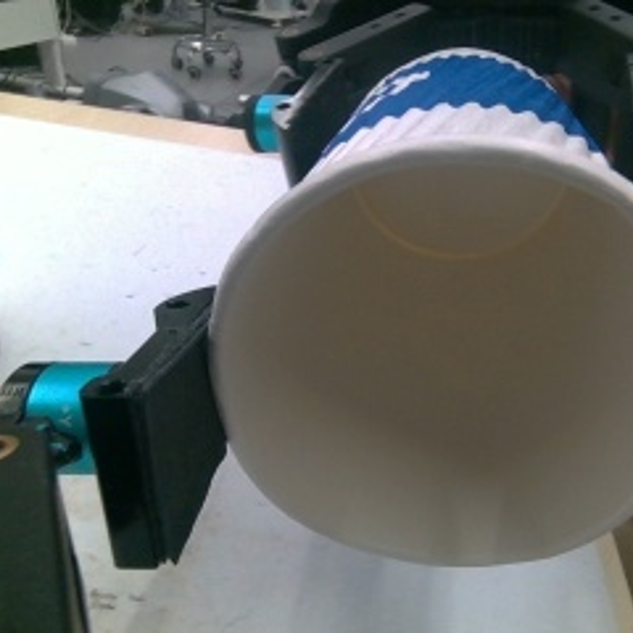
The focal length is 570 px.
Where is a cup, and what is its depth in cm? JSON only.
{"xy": [512, 439], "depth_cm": 9.4}
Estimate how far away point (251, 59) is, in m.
3.323
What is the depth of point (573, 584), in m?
0.199
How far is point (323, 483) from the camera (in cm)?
9.3
